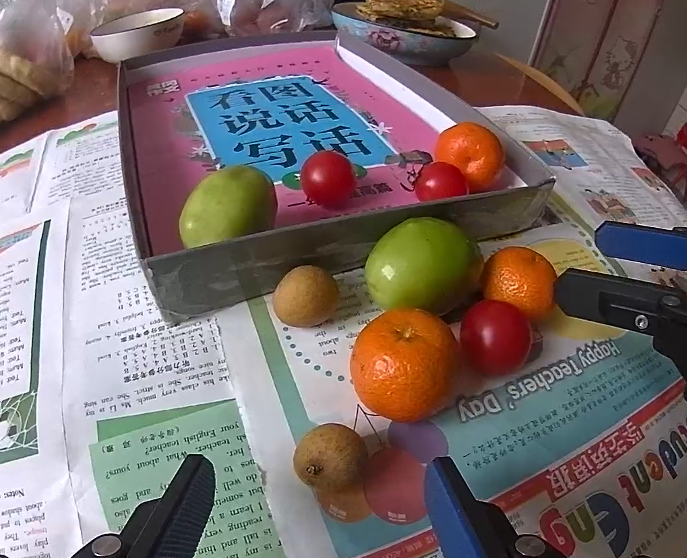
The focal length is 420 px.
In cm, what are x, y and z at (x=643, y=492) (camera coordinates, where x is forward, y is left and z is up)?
(13.5, -14.0, -8.9)

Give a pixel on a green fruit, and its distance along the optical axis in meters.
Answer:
(227,205), 0.157 meters

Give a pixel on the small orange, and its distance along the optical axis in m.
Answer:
[519, 282], 0.175 m

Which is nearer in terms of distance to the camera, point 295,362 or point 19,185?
point 295,362

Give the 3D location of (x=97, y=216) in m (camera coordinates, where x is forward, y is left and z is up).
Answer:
(0.217, 0.145, 0.043)

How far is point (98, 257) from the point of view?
195 millimetres

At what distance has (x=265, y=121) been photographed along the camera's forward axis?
0.920ft

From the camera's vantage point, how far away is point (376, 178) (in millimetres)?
244

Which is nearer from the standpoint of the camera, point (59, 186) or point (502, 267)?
point (502, 267)

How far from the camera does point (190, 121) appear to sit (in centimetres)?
28.0

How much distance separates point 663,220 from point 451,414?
327 mm

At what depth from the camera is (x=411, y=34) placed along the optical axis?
0.40m

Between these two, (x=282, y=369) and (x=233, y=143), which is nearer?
(x=282, y=369)

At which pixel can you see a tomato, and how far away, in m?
(495, 336), 0.157 m

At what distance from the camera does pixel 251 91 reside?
0.33 meters

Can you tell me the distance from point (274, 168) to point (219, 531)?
0.20 metres

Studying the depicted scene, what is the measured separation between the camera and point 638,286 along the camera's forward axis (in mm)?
122

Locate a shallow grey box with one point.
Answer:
(332, 245)

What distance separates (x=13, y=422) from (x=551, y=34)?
6.487 ft

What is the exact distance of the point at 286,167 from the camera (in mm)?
244

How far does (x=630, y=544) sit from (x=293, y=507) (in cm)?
14.5
